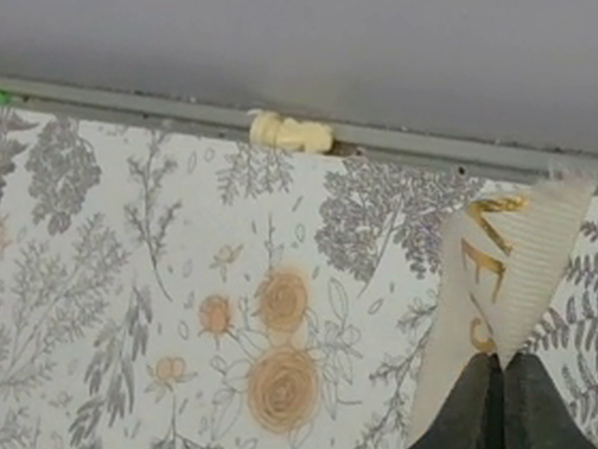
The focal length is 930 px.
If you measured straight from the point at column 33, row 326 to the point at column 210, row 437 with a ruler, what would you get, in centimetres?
13.6 cm
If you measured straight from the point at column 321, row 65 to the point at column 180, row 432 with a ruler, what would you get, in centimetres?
18.7 cm
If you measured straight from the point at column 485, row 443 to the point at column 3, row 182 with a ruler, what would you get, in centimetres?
51.0 cm
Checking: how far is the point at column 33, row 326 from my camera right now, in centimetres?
53.4 cm
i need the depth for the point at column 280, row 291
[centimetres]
44.6 cm
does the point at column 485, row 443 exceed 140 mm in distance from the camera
nope
